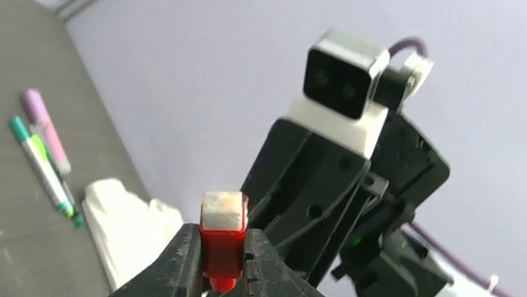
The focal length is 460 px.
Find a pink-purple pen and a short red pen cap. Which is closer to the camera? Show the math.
Pink-purple pen: pixel (44, 128), depth: about 58.2 cm
Short red pen cap: pixel (223, 243), depth: about 13.0 cm
Compare the depths: 13.0 < 58.2
Closer: short red pen cap
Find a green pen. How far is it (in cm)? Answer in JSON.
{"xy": [44, 165], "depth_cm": 54.6}
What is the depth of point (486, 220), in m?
0.702
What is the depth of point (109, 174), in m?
0.714
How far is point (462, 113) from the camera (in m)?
0.709
